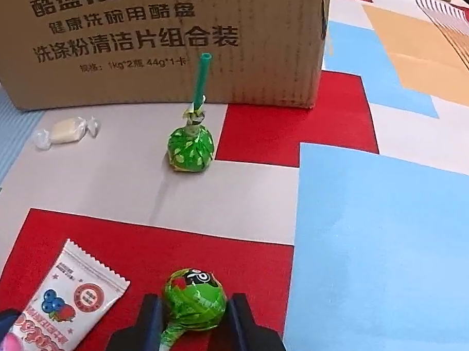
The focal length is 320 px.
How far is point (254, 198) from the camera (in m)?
0.159
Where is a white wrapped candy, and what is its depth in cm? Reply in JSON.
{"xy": [65, 130], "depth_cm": 19.5}
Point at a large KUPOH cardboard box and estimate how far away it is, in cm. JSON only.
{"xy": [154, 2], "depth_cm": 13.7}
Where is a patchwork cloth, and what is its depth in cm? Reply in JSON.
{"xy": [396, 233], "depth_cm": 13.7}
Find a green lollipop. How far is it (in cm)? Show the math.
Location: (195, 300)
Opposite edges: (166, 319), (219, 322)
Span in the image = √((219 − 166)² + (322 − 319)²) = 53 px
Physical span ≈ 2.0 cm
Depth = focal length × physical span ÷ span in the image = 320 × 2.0 ÷ 53 = 12.1 cm
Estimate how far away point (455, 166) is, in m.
0.152
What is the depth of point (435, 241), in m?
0.131
